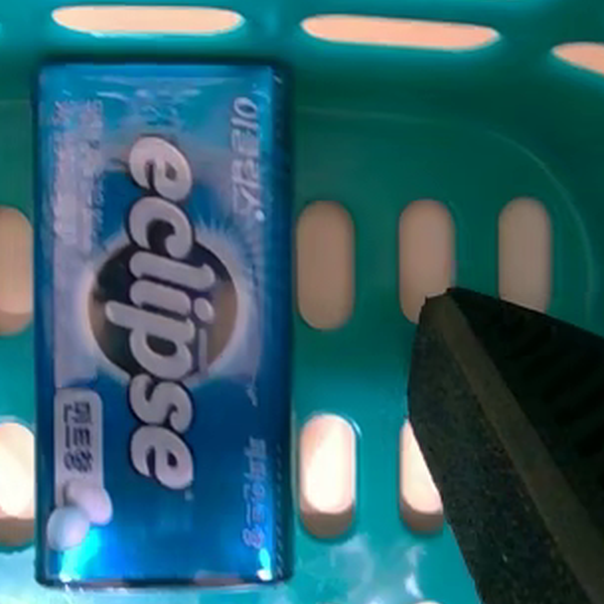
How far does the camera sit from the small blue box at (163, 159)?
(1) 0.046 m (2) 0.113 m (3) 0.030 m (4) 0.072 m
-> 2
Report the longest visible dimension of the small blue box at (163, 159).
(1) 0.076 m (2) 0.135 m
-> 1
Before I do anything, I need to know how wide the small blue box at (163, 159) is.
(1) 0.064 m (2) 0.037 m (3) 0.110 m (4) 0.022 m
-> 2
